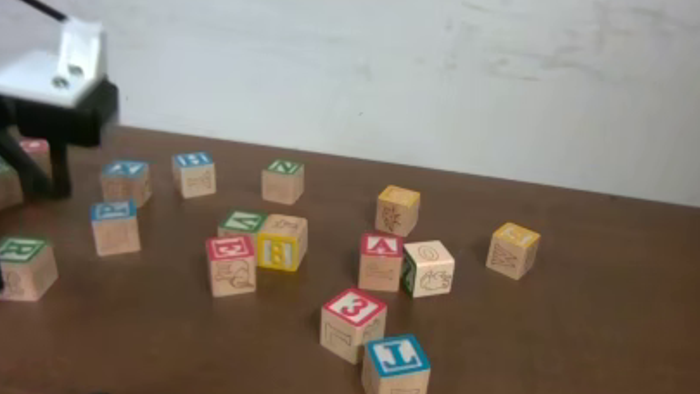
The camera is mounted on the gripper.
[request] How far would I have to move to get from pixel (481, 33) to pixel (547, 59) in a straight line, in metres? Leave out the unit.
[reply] 0.071
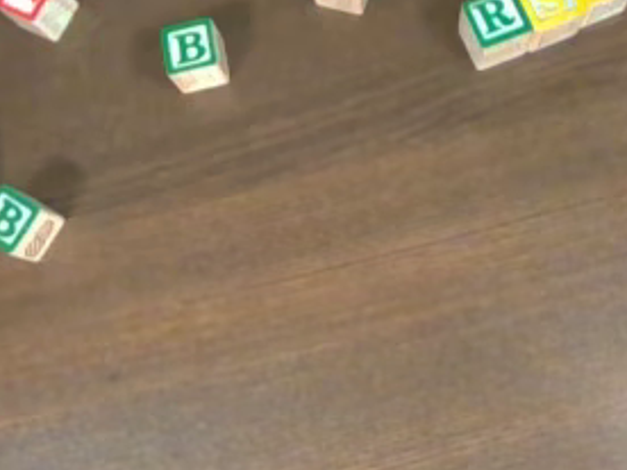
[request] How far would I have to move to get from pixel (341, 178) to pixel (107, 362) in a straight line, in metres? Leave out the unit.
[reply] 0.166
